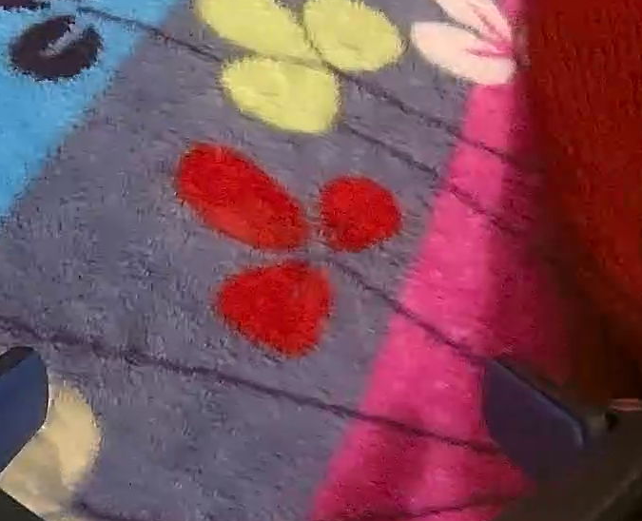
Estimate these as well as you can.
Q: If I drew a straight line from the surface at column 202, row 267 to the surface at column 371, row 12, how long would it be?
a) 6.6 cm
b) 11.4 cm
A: b
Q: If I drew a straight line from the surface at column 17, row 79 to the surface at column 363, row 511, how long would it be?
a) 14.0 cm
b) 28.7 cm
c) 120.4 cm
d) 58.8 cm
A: a
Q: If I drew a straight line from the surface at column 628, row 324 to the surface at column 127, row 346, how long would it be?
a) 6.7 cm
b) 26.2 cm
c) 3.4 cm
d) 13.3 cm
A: d
